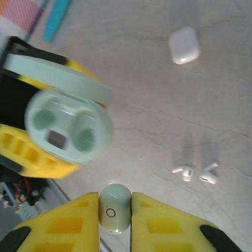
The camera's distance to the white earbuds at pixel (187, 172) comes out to 31.4 cm.
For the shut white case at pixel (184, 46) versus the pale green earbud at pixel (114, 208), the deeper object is the shut white case.
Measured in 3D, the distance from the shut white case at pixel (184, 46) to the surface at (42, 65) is 30.2 cm.
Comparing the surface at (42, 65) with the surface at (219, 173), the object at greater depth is the surface at (219, 173).
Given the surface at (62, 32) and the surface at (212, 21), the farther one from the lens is the surface at (62, 32).
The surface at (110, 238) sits 36.0 cm from the camera.
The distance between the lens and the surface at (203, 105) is 33.0 cm.
